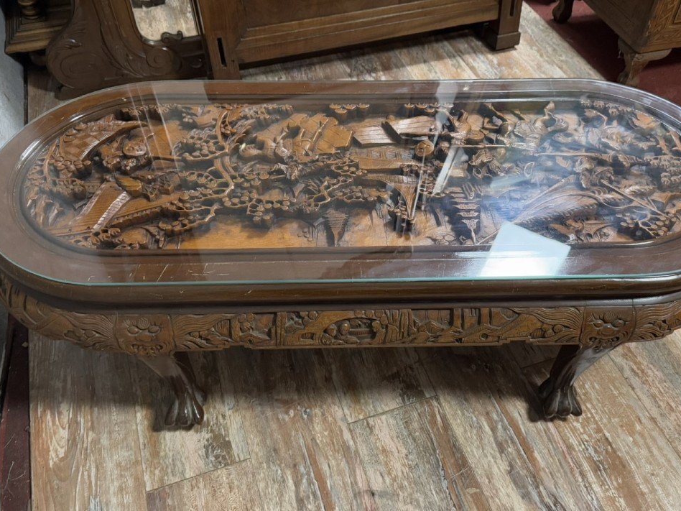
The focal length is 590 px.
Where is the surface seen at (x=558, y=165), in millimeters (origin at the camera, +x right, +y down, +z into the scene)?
(447, -184, 1191)

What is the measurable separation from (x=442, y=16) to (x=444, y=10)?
2 centimetres

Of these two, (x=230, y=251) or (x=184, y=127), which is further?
(x=184, y=127)

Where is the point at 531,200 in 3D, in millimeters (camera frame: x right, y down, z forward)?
(369, -105, 1121)

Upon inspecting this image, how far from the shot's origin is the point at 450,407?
1.33 m

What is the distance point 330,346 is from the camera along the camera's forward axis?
1071mm

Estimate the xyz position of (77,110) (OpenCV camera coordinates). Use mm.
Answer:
(-567, -314, 1290)

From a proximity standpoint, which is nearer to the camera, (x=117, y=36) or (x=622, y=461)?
(x=622, y=461)

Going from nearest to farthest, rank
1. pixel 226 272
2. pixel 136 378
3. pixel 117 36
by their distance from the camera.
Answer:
pixel 226 272 < pixel 136 378 < pixel 117 36

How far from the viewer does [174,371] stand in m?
1.18

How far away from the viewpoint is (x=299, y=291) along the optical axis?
0.98 metres

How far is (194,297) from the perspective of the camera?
99 cm

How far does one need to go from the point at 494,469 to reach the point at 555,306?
16.7 inches

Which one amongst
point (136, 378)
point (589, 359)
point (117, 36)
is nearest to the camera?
point (589, 359)

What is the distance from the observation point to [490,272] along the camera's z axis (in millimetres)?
984

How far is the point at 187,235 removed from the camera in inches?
42.2

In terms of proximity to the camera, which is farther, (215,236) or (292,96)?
(292,96)

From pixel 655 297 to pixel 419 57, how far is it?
1552mm

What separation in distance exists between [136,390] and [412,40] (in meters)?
1.72

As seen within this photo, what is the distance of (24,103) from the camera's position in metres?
2.12

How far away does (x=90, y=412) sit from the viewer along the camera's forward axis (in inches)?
52.5

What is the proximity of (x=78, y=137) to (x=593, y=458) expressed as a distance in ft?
4.20

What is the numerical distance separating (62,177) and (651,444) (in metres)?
1.34
